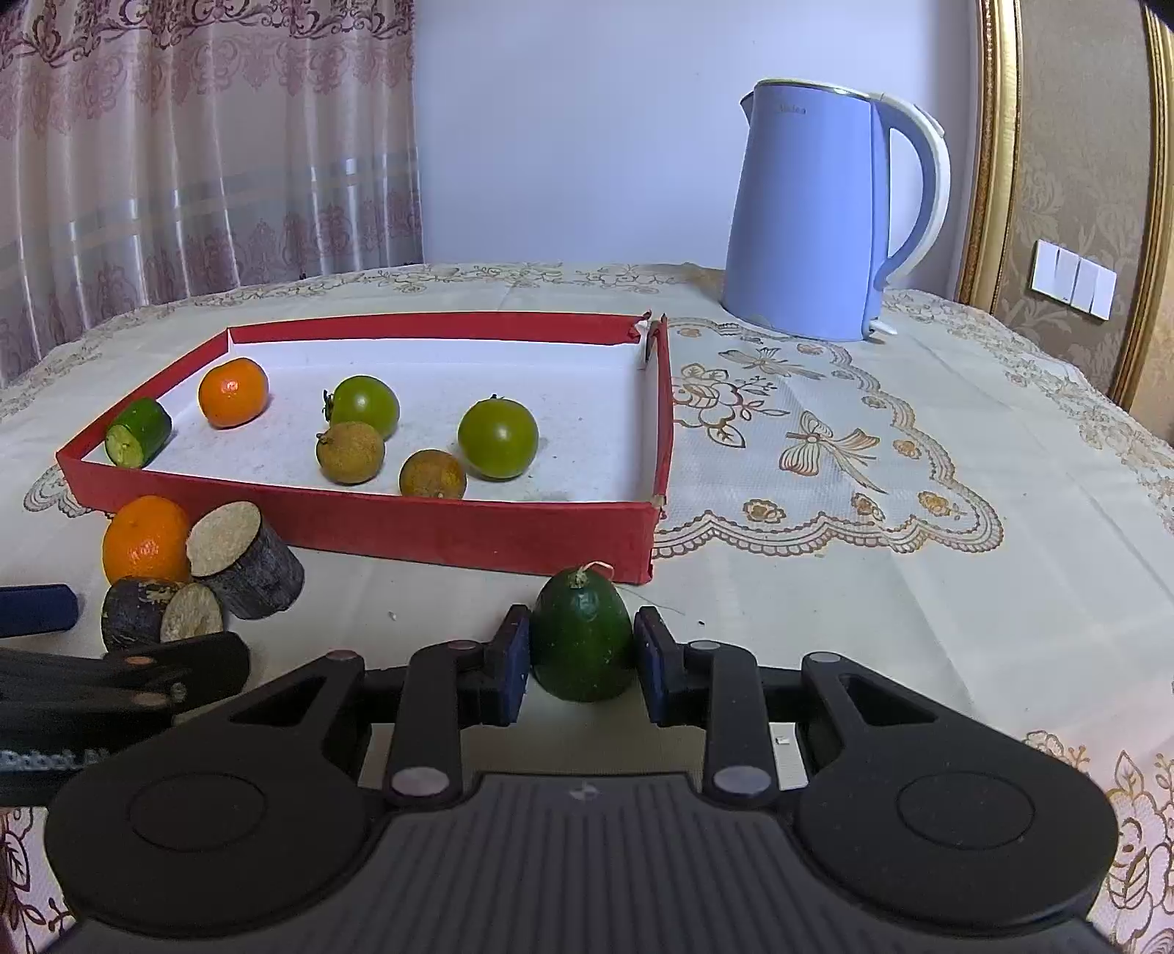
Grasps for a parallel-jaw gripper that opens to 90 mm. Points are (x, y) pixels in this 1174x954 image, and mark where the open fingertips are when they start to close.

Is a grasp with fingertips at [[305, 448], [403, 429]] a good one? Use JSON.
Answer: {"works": false, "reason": "misses"}

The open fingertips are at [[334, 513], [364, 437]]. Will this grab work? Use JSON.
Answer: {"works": true}

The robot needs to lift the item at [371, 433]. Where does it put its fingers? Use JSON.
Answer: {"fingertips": [[301, 482], [409, 460]]}

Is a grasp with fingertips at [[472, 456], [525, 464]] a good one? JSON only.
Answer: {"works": false, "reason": "too_narrow"}

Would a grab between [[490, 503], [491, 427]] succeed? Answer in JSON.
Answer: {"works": true}

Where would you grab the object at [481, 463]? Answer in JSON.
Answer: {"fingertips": [[423, 463], [577, 456]]}

